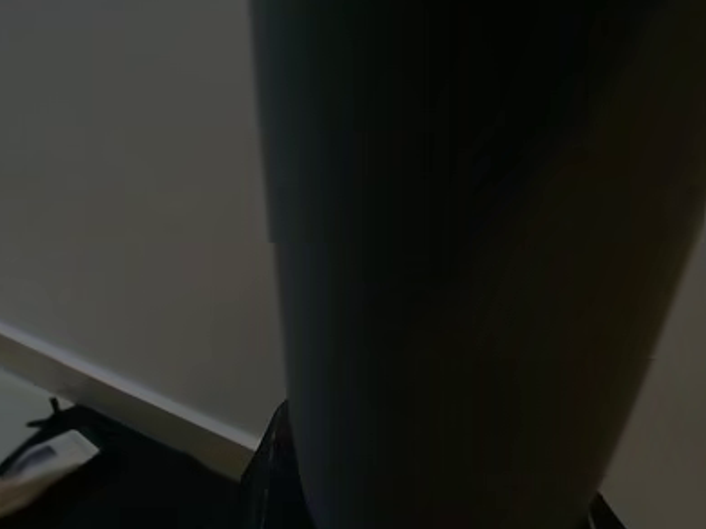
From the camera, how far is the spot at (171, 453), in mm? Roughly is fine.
807 millimeters.

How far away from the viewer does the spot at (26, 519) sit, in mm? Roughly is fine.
740 millimeters.

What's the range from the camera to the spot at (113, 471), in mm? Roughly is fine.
Roughly 787 millimeters.

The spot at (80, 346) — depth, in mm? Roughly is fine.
801 millimeters or so.

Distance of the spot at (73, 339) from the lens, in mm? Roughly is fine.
That's 800 millimeters.

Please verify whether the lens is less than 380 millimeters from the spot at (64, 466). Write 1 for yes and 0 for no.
0

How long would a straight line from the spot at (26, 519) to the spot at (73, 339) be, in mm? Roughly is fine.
That's roughly 195 millimeters.

